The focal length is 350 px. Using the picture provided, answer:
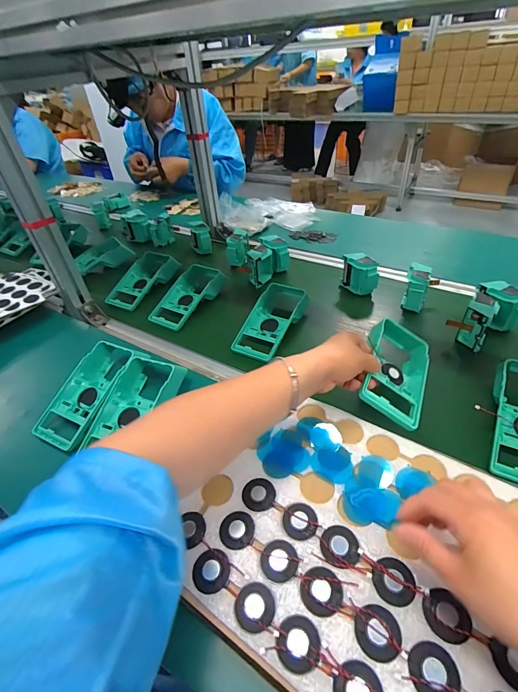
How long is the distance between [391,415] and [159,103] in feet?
4.414

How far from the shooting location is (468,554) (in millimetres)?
228

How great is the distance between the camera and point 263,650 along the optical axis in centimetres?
26.8

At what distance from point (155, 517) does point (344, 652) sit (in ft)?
0.582

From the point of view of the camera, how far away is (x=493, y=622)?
8.27 inches

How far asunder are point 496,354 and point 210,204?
0.800m

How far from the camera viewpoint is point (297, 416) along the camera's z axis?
437mm

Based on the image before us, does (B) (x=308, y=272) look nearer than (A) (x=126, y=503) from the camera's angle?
No

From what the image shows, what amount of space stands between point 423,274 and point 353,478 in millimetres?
466

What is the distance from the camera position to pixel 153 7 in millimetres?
1631

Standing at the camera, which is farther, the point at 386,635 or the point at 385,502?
the point at 385,502

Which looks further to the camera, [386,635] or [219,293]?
[219,293]

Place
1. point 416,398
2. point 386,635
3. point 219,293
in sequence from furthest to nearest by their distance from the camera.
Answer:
point 219,293, point 416,398, point 386,635

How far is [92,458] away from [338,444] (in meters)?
0.255

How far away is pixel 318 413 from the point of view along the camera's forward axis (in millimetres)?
434

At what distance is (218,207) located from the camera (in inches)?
40.19

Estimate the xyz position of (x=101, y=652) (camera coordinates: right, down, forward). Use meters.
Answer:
(-0.088, 0.170, 0.193)

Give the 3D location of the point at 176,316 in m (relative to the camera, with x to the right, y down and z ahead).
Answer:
(-0.182, -0.065, 0.763)

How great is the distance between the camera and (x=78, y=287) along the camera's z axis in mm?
742

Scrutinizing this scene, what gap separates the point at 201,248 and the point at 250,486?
29.42 inches

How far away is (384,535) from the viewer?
321 mm

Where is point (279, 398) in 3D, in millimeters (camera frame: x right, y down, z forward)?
(20, 51, 335)

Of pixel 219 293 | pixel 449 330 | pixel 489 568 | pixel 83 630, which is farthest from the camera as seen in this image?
pixel 219 293
